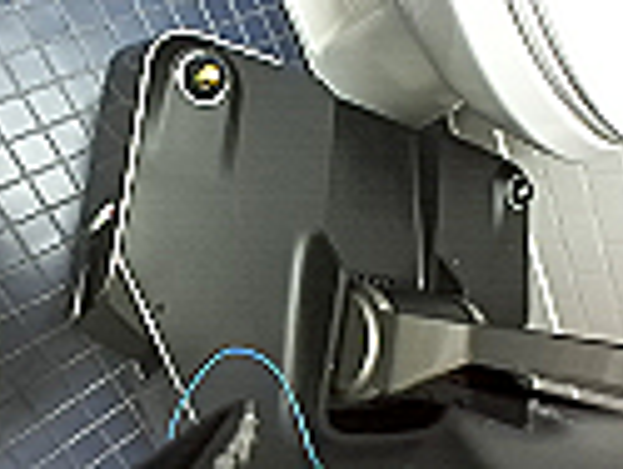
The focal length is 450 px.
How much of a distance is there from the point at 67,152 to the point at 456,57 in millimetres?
547

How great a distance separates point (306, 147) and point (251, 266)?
6.27 inches

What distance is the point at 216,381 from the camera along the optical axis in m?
0.426

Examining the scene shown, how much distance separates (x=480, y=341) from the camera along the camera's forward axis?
36.8 centimetres

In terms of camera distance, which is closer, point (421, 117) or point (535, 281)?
point (421, 117)

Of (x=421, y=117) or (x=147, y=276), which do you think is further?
(x=421, y=117)

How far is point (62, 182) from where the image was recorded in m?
0.635

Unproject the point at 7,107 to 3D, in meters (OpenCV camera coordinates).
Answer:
(-0.413, -0.173, 0.600)

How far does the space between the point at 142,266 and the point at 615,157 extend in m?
0.881

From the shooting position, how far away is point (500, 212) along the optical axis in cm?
72.6

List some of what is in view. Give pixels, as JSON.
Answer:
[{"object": "thin blue cable", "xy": [236, 351]}]

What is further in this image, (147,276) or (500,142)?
(500,142)

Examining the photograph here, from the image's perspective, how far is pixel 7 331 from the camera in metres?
0.599

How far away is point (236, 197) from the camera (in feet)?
1.539

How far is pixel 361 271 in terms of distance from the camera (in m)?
0.583

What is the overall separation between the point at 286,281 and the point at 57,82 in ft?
1.490

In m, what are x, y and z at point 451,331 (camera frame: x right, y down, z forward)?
(0.121, 0.084, 0.387)

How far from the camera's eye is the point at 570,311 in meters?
1.122
